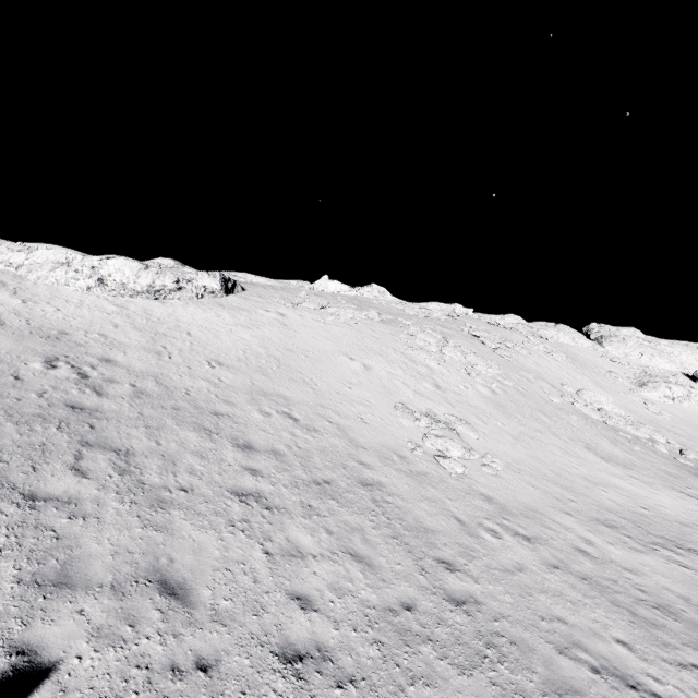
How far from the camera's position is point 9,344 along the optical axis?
42.5ft

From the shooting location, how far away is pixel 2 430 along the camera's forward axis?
8547 mm

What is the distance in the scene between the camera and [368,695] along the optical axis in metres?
5.58

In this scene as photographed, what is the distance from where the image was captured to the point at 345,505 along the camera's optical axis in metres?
10.1

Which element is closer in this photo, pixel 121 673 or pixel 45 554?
pixel 121 673

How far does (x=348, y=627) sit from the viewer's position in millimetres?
6602

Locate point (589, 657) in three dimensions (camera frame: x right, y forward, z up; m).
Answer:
(5.13, 7.45, -6.57)

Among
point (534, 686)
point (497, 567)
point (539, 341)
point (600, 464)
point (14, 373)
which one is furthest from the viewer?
point (539, 341)

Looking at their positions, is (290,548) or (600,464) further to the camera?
(600,464)

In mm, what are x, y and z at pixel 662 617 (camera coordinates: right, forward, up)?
(8304, 9242, -7119)

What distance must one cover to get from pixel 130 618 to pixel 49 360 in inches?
435

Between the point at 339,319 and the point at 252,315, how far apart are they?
7086mm

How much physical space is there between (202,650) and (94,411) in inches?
316

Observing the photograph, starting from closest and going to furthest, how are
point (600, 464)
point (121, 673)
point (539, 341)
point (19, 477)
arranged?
point (121, 673) < point (19, 477) < point (600, 464) < point (539, 341)

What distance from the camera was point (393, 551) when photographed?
8.92m

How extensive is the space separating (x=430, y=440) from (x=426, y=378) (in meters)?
7.59

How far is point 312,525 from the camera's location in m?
8.98

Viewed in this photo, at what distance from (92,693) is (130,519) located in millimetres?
3174

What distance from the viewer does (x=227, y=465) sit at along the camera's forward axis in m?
10.2

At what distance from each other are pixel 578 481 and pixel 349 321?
18.5 metres

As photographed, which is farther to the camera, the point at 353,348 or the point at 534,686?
the point at 353,348

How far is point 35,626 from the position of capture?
4.99 m

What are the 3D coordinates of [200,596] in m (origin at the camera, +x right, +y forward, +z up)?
(-2.66, 6.24, -4.42)
